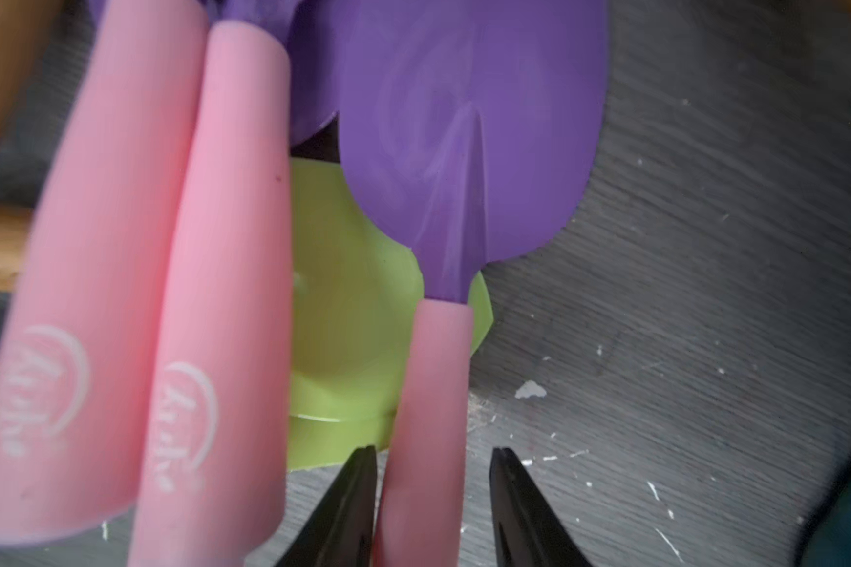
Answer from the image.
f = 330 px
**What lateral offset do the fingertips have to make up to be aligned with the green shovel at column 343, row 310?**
3.0 cm to the left

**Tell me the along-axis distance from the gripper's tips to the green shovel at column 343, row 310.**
2.0 cm

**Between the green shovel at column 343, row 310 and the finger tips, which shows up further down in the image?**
the finger tips

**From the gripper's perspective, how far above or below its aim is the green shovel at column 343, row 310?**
3.6 cm up

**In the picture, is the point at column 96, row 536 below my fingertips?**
yes

